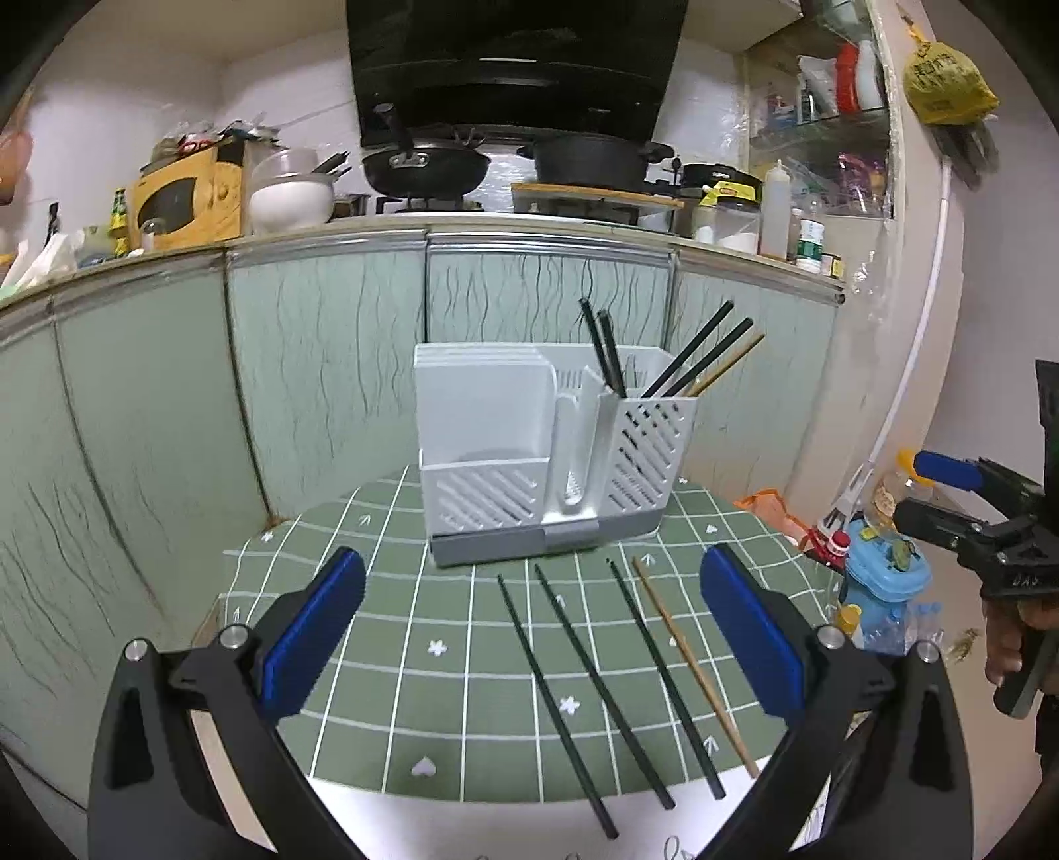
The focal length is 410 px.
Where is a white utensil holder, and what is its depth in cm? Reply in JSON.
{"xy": [535, 461], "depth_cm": 32.8}
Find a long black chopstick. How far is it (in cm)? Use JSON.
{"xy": [693, 735], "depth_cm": 21.4}
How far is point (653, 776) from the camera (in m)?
0.188
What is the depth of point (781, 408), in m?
0.806
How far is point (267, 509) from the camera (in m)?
0.891
